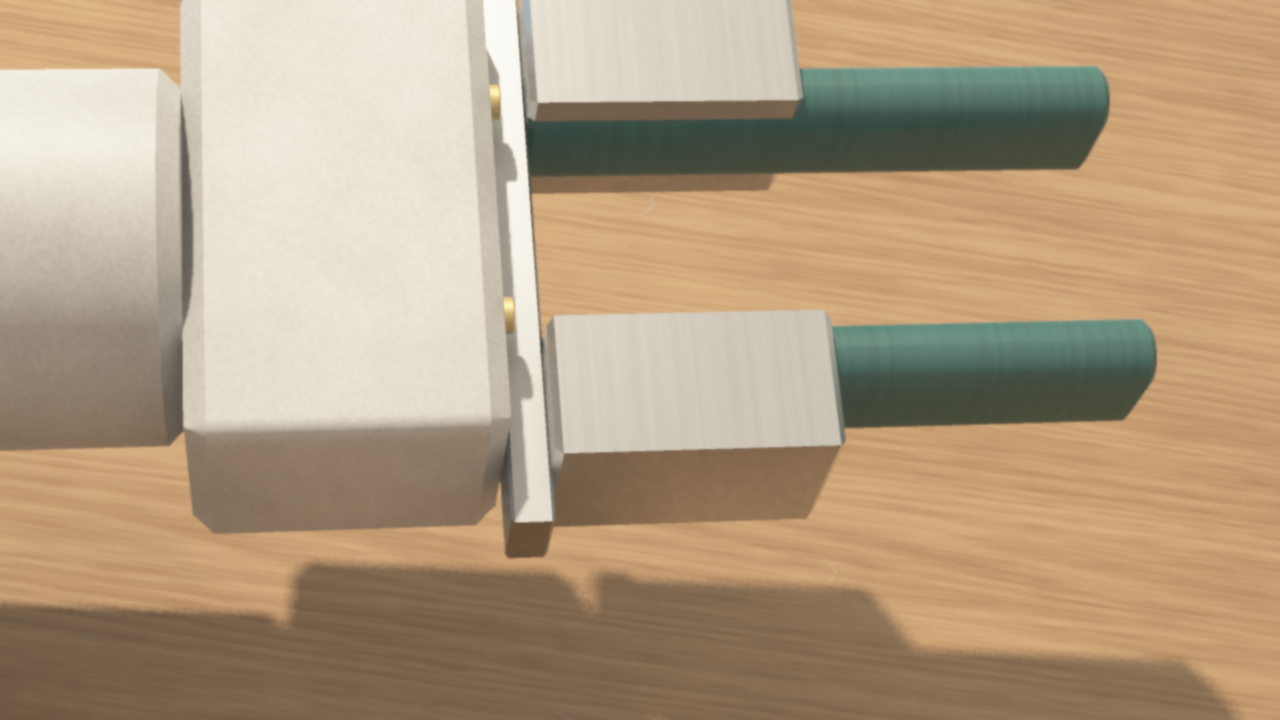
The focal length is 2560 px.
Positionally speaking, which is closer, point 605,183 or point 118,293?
point 118,293

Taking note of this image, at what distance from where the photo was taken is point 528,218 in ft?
1.203

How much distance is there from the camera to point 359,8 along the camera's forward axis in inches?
14.36

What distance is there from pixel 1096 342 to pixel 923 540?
0.106m

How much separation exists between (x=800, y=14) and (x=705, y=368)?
0.877ft

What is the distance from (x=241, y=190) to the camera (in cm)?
35.0

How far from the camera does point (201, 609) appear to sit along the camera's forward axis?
42.1 cm

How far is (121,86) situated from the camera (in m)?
0.351

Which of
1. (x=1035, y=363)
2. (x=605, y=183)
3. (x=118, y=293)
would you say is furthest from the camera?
(x=605, y=183)

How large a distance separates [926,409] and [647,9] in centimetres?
7.1

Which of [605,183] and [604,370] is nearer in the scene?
[604,370]

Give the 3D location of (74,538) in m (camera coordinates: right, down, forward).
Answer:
(-0.095, 0.030, 0.429)

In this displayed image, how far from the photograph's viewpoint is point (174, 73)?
1.781ft

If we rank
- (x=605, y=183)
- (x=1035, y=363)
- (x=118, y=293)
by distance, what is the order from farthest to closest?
(x=605, y=183)
(x=1035, y=363)
(x=118, y=293)

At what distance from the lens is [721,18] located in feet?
1.237

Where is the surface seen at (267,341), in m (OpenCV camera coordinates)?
(-0.050, -0.002, 0.341)

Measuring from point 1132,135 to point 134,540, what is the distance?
0.867ft

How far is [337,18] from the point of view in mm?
364

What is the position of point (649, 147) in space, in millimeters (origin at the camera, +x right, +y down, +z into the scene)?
(1, -32, 380)

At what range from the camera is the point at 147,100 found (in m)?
0.348

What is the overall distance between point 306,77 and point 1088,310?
22.2 cm

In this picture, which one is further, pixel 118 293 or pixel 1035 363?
pixel 1035 363

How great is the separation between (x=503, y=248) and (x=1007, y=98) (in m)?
0.080
